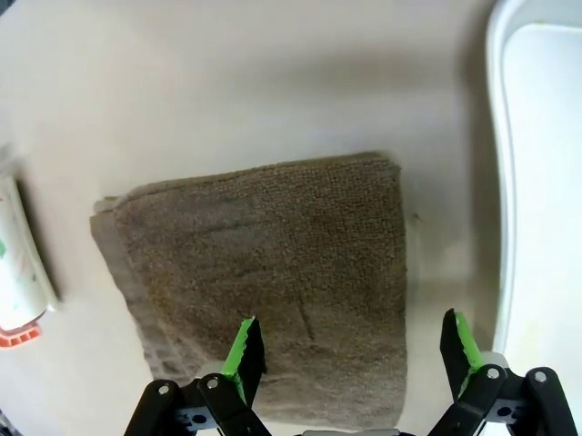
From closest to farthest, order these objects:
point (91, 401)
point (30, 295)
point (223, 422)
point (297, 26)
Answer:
point (223, 422)
point (297, 26)
point (30, 295)
point (91, 401)

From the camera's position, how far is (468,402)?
67mm

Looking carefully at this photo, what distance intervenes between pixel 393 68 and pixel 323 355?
0.145 m

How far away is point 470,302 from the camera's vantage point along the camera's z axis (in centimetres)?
15.2

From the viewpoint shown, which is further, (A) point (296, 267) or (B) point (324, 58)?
(A) point (296, 267)

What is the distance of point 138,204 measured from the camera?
163 millimetres

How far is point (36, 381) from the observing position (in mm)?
280

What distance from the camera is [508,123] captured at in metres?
0.101

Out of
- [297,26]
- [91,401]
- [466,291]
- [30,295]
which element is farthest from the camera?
[91,401]

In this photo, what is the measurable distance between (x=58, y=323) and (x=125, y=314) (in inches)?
3.48

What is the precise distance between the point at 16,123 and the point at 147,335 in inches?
7.02

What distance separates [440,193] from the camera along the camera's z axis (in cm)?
13.9

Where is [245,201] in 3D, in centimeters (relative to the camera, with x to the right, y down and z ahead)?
(-1.9, -1.2, 14.9)

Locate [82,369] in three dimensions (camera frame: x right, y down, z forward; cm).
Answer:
(-18.2, 12.6, 23.8)

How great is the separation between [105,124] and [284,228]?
4.55 inches

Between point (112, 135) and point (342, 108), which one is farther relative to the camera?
point (112, 135)

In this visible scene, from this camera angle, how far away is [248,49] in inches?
5.31

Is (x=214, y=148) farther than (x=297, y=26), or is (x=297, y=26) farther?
(x=214, y=148)

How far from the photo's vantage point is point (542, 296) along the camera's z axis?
0.142 metres

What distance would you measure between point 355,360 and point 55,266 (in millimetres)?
214

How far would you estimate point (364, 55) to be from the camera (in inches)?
5.00

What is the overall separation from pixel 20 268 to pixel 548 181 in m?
0.314

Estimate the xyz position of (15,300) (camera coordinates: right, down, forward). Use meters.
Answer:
(-0.180, 0.048, 0.164)
